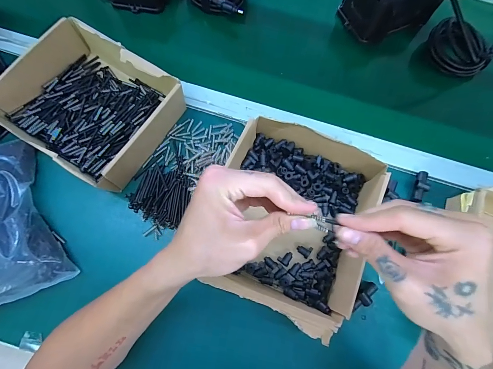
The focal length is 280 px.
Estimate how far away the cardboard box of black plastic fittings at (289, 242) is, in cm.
39.0
